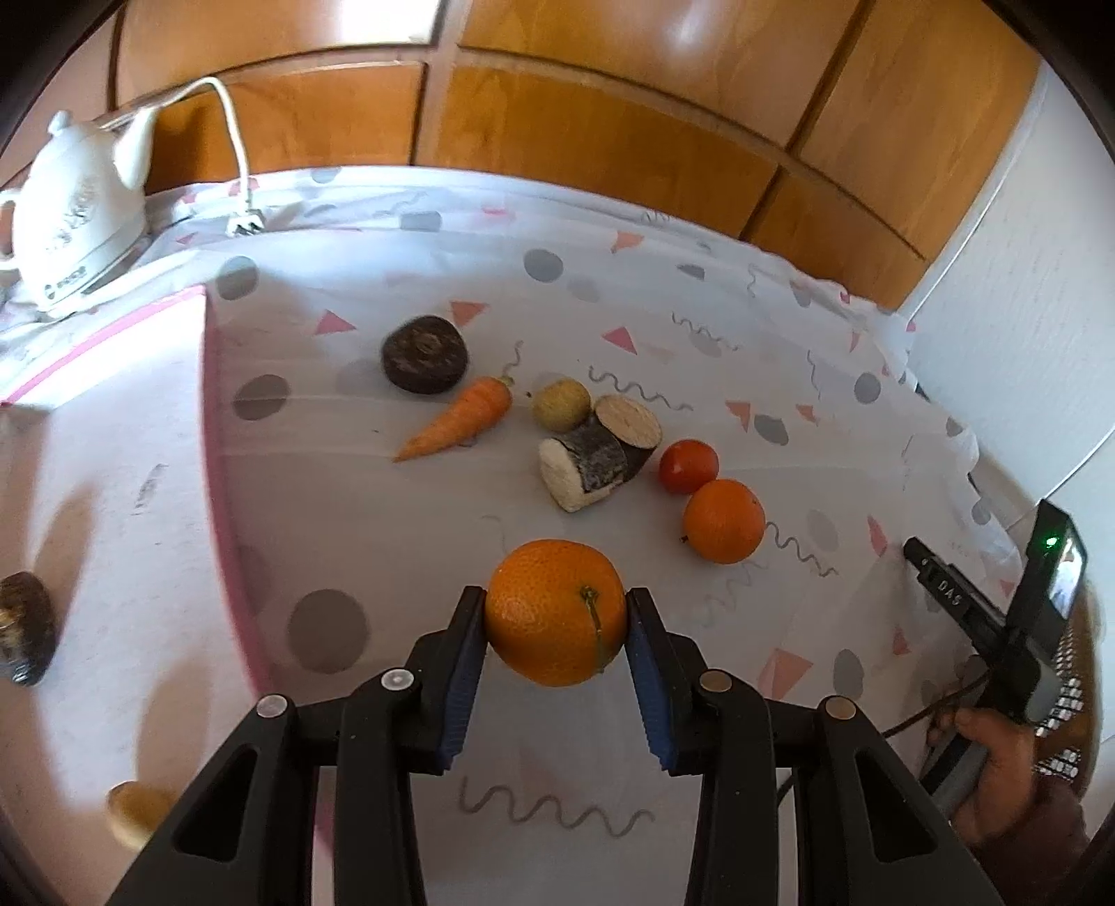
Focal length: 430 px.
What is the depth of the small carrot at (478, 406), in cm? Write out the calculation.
Real span ≈ 5.1 cm
Edges: (426, 455), (508, 380)
Span in the image = sqrt((508 - 426)^2 + (455 - 380)^2) = 111 px
Depth = focal length * real span / span in the image = 430 * 5.1 / 111 = 19.8 cm
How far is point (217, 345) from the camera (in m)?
0.175
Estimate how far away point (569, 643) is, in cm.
9.5
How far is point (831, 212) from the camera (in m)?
0.386
